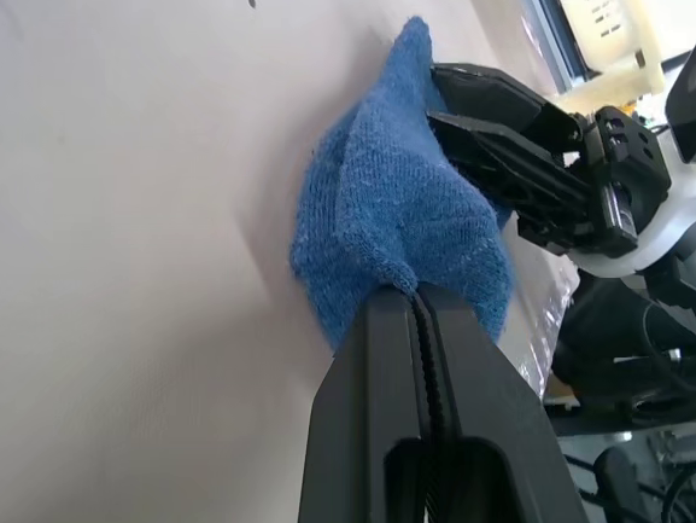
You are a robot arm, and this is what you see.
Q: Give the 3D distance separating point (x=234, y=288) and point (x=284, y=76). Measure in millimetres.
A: Around 69 millimetres
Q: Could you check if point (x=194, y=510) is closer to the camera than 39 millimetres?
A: No
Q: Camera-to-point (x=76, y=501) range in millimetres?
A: Around 70 millimetres
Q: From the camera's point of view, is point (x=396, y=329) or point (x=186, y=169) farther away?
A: Point (x=186, y=169)
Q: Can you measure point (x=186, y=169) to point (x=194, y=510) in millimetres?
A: Around 65 millimetres
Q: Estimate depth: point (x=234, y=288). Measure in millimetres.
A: Around 99 millimetres
